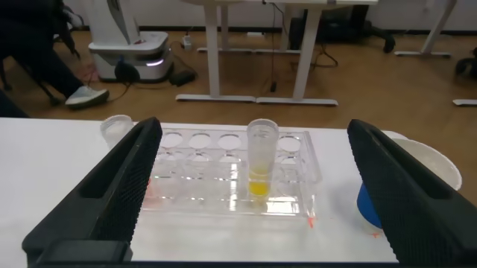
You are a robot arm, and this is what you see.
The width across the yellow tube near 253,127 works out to 3 centimetres.
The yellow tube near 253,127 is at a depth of 23 centimetres.
